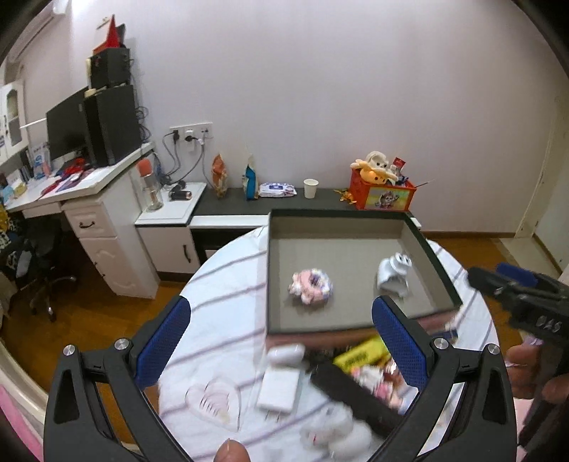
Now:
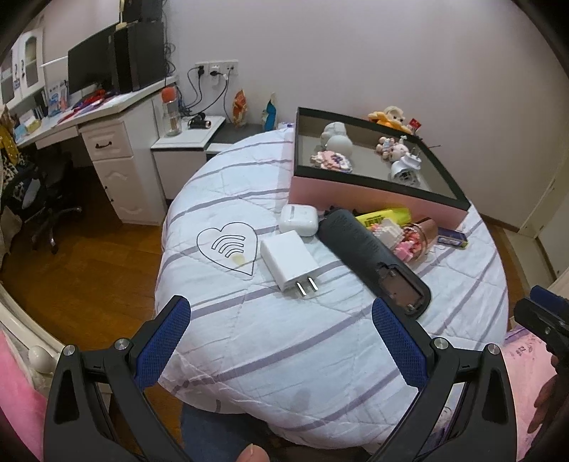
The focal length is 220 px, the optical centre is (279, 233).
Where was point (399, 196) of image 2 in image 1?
hidden
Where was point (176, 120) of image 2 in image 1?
[156, 194]
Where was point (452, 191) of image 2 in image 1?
[444, 284]
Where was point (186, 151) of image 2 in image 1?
[170, 227]
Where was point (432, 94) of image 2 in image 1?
[412, 126]
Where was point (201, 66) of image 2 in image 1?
[176, 131]
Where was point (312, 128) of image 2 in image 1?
[287, 229]
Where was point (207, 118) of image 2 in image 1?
[187, 186]
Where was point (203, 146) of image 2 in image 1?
[185, 221]
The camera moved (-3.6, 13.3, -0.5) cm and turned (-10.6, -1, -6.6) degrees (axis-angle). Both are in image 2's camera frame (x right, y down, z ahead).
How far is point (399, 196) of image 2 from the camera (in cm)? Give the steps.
Match in image 1: hidden, so can't triangulate
Depth ≈ 24.6 cm
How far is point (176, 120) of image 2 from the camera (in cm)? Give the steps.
Match in image 1: (156, 194)
Lens distortion: too large to triangulate
Depth ≈ 91.8 cm
